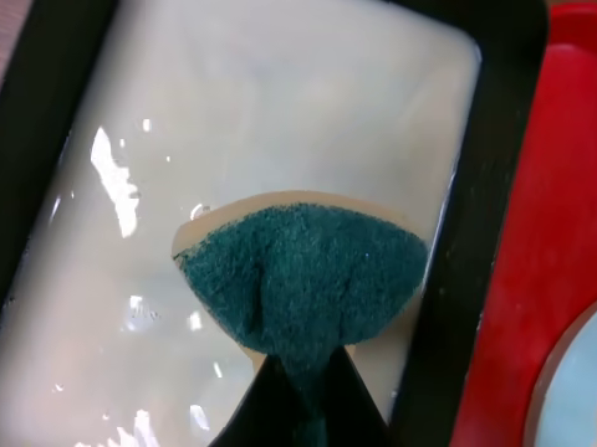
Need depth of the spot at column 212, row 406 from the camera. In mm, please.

175mm

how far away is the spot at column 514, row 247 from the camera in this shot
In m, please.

0.194m

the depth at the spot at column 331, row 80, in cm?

19.1cm

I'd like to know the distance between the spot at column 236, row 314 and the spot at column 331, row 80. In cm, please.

14.1cm

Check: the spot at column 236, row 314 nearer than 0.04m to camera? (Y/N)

N

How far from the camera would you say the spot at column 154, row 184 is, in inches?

7.1in

